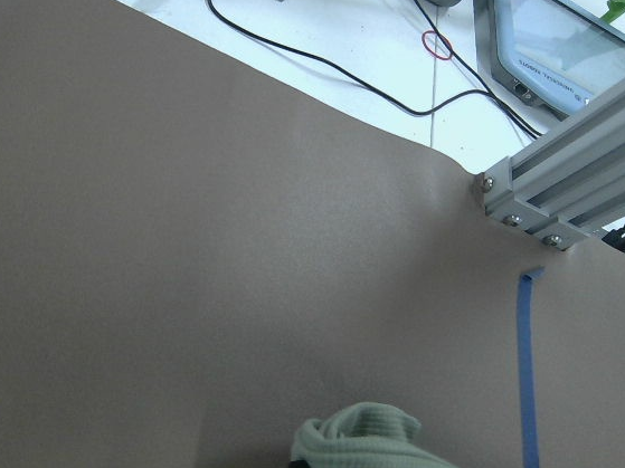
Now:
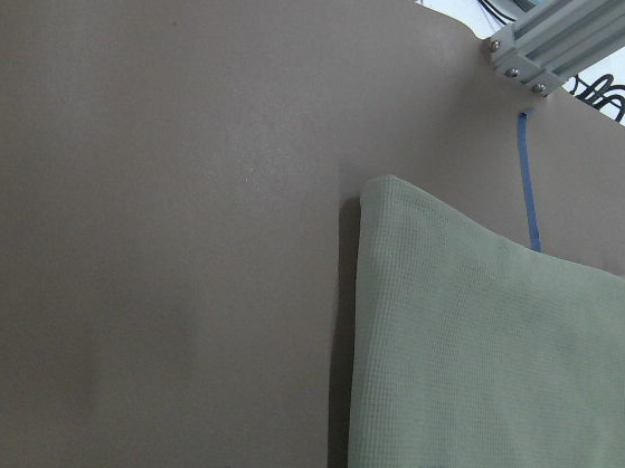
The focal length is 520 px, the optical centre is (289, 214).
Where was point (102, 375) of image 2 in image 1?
out of view
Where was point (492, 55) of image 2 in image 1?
[484, 196]
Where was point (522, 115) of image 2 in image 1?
[525, 278]
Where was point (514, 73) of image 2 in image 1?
[514, 221]
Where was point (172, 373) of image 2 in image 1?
out of view
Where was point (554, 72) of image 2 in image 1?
[570, 222]
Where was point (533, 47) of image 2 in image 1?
[536, 191]
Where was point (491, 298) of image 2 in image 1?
out of view
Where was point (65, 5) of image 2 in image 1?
out of view
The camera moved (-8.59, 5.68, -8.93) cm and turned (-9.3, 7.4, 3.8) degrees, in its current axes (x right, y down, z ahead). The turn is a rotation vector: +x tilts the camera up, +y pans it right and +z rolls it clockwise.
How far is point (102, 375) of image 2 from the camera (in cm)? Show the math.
Match in image 1: out of view, so can't triangulate
Estimated depth ≈ 19.9 cm
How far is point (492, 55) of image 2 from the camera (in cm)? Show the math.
Match in image 1: (484, 196)
Lens distortion: small
Corrected for the turn = (484, 196) rotated by (9.3, -7.4, -3.8) degrees = (409, 102)
Shift in x = 409 - 492 = -83 px
Pixels from centre = 409 - 289 = 120 px
Depth = (focal length * move right - pixels from centre * move ahead) / shift = (520 * (-8.59) - 120 * (-8.93)) / (-83) = (-4466.8 - (-1071.6)) / (-83) = -3395.2 / (-83) = 40.9 cm
